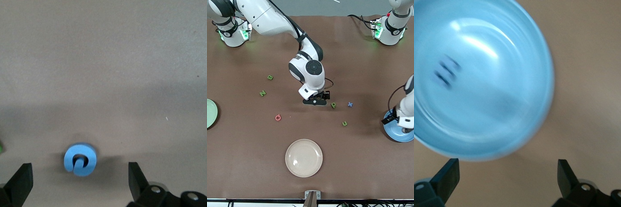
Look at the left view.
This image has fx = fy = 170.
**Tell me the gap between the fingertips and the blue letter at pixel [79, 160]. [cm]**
0.6 cm

